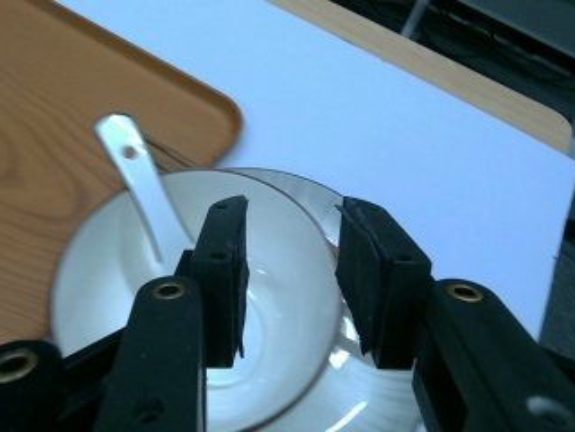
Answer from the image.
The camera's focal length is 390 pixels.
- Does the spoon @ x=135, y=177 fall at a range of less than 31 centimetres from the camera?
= Yes.
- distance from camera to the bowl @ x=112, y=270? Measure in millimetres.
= 178
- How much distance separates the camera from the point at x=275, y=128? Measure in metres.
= 0.308
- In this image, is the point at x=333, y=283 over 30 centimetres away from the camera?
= No.
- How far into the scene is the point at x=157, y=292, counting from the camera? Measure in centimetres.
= 6.9
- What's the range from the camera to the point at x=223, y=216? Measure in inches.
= 3.6
